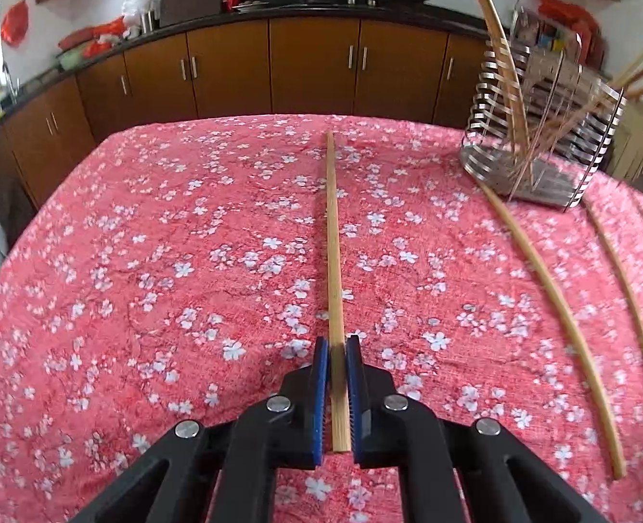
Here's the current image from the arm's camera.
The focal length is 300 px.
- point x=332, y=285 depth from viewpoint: 14.7 cm
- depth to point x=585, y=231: 19.0 cm
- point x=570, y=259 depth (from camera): 16.6 cm
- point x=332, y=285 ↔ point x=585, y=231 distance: 24.0 cm
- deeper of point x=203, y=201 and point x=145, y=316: Point x=203, y=201
